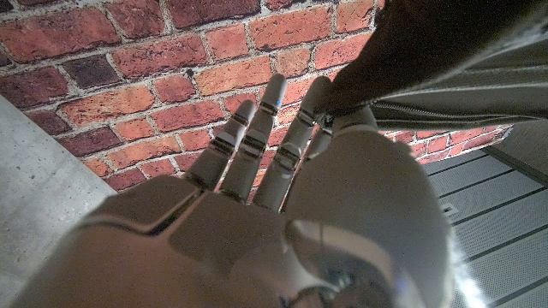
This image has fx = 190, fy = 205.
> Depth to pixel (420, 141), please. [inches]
Around 29.6 inches
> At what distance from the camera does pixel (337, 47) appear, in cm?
Around 47.3 centimetres
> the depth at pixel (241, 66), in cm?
Around 45.7 centimetres
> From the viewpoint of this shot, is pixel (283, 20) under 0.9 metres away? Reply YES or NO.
YES
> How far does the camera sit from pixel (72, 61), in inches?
Around 15.2 inches
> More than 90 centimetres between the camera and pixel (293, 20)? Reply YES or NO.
NO
